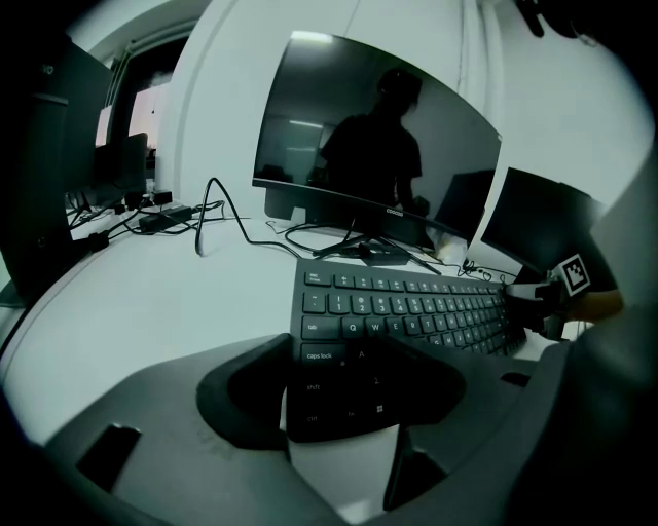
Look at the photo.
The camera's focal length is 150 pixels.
Which is the more faraway one, point (x=446, y=153) or point (x=220, y=315)?
=> point (x=446, y=153)
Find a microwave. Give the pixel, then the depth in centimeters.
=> I can't answer that: there isn't a microwave in the photo.
depth of point (x=316, y=160)
Use centimeters.
=> 26.5 cm
